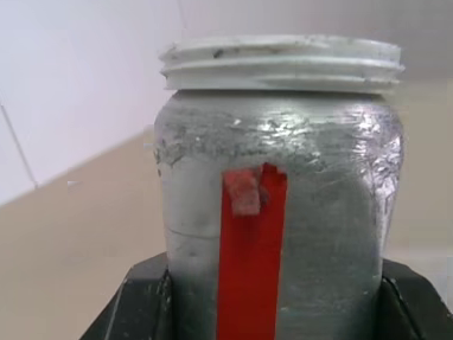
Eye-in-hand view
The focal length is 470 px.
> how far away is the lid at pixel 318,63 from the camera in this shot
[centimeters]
6.5 cm
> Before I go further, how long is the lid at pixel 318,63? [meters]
0.036 m
